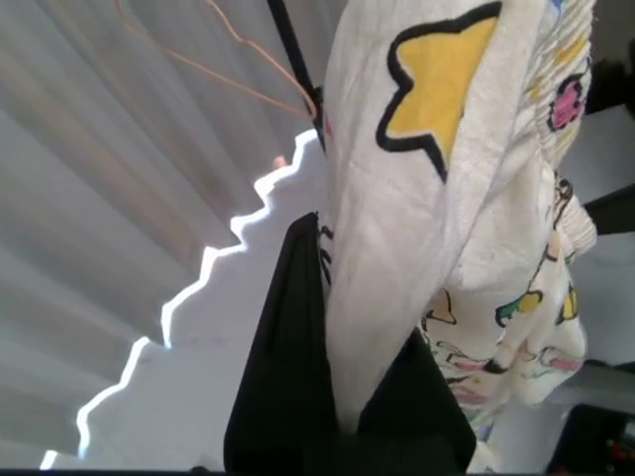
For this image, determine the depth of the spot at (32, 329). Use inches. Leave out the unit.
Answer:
40
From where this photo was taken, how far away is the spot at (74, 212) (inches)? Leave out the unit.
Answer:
39
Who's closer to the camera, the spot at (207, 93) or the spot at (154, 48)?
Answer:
spot at (154, 48)
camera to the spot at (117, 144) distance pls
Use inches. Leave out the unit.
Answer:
40
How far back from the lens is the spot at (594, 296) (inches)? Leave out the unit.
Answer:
45
